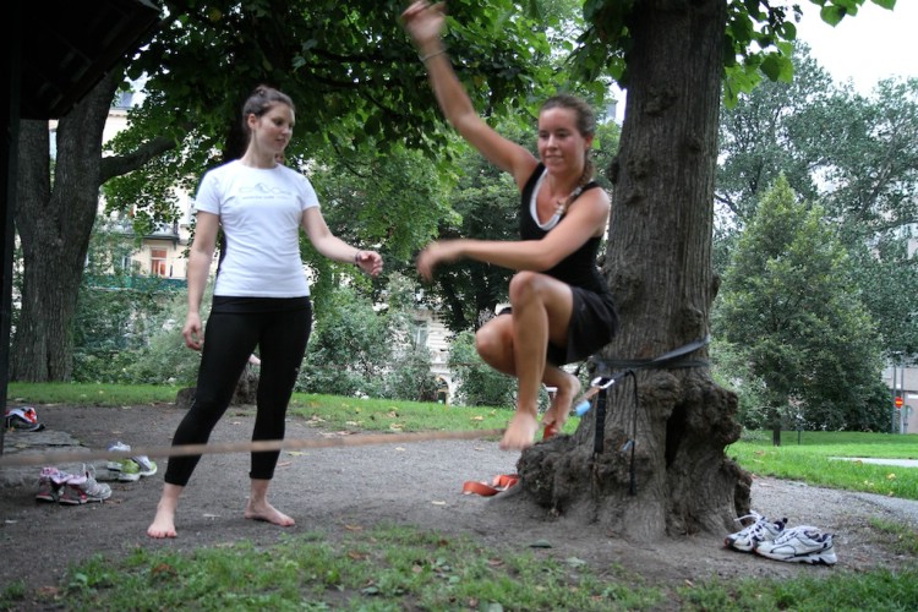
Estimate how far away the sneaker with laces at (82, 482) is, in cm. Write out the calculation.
Edge pixels: (58, 493), (112, 493)
True size ≈ 38.0 cm
Size in the image = 112 − 58 = 54 px
Focal length ≈ 940 px
Distance from the camera = focal length × true size / size in the image = 940 × 38.0 / 54 = 661.5 cm
